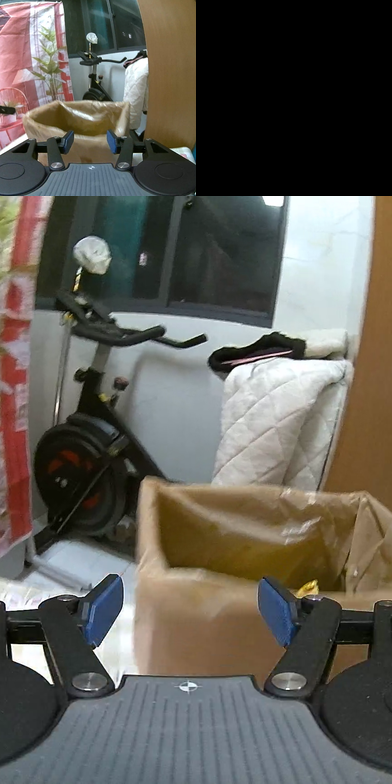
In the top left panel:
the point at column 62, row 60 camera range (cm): 114.2
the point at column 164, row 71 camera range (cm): 47.0
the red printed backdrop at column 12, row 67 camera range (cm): 80.1
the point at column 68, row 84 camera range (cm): 124.0
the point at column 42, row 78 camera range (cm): 103.4
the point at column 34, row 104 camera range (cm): 101.0
